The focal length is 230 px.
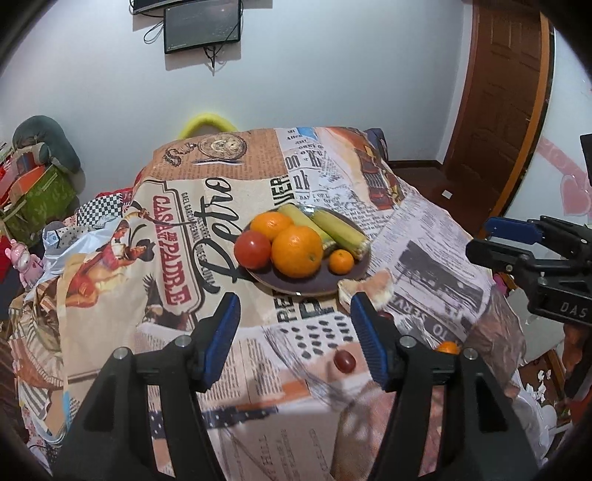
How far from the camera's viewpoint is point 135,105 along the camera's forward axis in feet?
2.803

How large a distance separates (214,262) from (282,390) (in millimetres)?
197

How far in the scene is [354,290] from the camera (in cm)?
26.0

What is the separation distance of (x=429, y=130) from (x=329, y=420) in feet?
7.233

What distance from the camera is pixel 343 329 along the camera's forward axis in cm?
25.1

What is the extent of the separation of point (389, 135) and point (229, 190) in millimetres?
1591

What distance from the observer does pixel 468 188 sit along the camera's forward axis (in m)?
1.599

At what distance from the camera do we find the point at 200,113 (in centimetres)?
105.9

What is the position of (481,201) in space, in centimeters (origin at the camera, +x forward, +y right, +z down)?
(149.3, 161.8, -32.4)

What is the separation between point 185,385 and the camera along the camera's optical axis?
0.054 m

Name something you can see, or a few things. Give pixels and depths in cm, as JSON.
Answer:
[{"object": "grape", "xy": [345, 361], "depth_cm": 20.8}, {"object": "plate", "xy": [296, 287], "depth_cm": 27.7}]

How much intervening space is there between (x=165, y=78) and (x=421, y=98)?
182.1 cm

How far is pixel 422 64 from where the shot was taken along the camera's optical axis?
3.775 ft

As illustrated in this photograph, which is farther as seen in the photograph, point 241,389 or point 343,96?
point 343,96

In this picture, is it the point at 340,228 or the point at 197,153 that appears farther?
the point at 197,153

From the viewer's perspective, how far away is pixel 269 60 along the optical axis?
966mm

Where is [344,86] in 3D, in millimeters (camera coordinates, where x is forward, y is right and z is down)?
(1195, 302, -969)

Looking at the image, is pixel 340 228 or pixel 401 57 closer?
pixel 340 228
